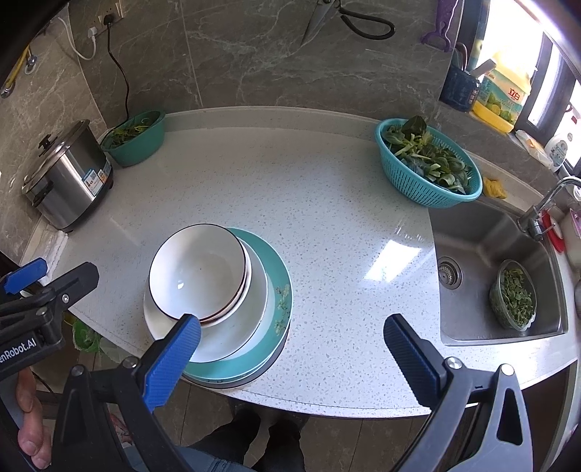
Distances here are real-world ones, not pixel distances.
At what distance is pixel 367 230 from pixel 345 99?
0.296 metres

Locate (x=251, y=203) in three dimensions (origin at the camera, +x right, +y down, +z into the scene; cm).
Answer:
(-6.4, -8.0, 35.6)

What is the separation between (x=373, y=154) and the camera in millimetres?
425

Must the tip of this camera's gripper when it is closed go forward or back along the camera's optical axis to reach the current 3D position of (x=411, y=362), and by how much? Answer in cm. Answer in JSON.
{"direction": "back", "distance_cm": 5.2}

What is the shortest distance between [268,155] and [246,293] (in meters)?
0.318

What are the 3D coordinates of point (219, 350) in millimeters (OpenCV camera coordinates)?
(-65, 90, 182)

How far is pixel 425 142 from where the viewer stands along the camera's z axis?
375 mm

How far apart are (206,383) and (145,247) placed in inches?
9.57

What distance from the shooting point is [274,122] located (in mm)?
454

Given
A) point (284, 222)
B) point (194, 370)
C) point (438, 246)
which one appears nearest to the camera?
point (194, 370)

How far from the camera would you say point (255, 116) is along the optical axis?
0.445m

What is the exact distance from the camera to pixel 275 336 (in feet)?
0.729

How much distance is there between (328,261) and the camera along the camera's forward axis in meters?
0.306

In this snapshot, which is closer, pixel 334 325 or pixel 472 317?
pixel 334 325

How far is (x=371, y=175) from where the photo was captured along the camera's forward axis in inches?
15.44

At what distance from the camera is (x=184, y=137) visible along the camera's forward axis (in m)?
0.470

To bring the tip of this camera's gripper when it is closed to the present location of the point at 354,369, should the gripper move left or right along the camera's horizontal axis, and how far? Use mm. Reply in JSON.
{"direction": "right", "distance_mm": 76}

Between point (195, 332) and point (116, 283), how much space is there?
305 millimetres

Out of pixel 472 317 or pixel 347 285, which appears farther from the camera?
pixel 472 317

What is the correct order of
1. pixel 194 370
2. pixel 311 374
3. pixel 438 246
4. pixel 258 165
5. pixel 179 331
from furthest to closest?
pixel 438 246
pixel 258 165
pixel 311 374
pixel 194 370
pixel 179 331

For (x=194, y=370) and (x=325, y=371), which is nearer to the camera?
(x=194, y=370)

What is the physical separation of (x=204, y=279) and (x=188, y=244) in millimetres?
41

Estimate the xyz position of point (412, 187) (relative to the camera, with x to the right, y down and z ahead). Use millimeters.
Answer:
(200, -107, 315)

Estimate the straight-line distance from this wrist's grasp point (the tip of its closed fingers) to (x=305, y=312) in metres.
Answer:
0.149

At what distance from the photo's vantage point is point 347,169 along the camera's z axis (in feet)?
1.304

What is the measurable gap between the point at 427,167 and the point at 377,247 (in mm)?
168

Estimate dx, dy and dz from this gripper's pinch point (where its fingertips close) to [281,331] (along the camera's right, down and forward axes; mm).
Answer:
(-10, 47, 96)
